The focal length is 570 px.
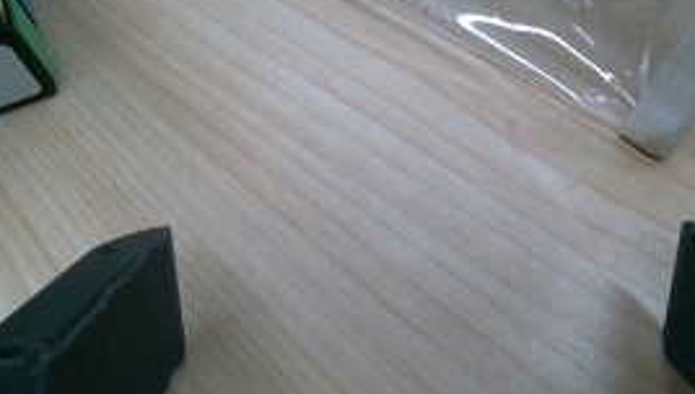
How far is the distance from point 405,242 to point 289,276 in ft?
0.076

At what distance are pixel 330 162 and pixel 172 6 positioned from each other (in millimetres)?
64

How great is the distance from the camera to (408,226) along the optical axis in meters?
0.111

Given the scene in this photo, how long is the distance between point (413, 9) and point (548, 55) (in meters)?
0.036

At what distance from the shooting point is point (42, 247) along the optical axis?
113mm

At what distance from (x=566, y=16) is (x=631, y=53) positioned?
0.061 feet

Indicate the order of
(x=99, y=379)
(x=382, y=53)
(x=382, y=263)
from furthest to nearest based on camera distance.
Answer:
(x=382, y=53), (x=382, y=263), (x=99, y=379)

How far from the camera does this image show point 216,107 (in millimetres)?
129

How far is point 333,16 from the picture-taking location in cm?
14.1

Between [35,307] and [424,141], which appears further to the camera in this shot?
[424,141]

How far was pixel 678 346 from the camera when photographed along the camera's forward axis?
0.286ft

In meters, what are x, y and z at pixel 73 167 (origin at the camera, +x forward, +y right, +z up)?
(0.122, -0.058, 0.006)

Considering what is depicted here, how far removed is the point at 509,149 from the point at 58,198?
9.4 cm

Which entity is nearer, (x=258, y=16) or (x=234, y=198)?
(x=234, y=198)

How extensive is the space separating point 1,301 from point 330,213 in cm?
6.3

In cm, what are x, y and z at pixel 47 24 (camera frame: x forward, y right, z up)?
(14.5, -7.5, 4.3)

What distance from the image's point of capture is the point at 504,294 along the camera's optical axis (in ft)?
0.336

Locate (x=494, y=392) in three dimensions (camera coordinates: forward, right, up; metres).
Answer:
(0.094, 0.025, -0.033)

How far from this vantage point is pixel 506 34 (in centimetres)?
13.7

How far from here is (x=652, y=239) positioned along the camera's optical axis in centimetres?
10.6

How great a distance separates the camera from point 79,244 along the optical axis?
0.113 meters

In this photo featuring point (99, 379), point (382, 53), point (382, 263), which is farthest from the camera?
point (382, 53)
